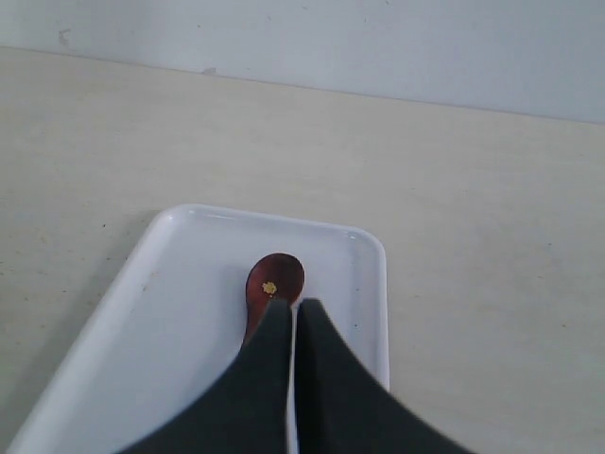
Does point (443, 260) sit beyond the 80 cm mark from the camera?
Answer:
No.
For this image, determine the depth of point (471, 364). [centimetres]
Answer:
Roughly 31.9 cm from the viewpoint.
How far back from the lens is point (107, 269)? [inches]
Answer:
14.3 in, roughly.
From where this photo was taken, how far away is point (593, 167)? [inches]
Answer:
That's 21.9 in.
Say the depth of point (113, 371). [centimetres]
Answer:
About 29.3 cm.
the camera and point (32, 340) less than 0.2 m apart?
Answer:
No.
